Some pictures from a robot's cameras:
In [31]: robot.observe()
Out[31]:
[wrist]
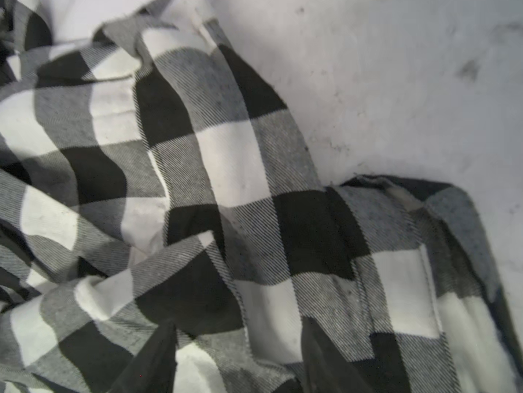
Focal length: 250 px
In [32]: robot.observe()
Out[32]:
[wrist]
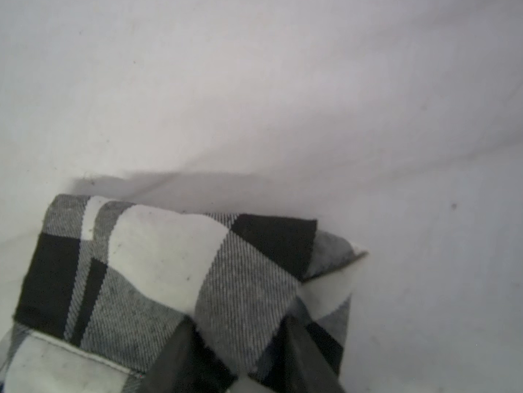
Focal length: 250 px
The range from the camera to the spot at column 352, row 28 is 4.0 inches.
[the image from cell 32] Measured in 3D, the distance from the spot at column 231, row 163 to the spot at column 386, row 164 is 2.4 inches.
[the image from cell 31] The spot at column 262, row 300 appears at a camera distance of 4.9 inches.
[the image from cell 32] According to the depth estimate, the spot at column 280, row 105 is 4.0 inches from the camera.
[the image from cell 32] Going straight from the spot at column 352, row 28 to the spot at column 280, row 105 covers 1.6 inches.
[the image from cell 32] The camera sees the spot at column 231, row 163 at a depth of 4.0 inches.
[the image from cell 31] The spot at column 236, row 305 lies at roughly 4.4 inches from the camera.
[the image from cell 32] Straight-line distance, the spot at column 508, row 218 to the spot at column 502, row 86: 1.8 inches.
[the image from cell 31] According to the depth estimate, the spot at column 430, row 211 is 4.5 inches from the camera.
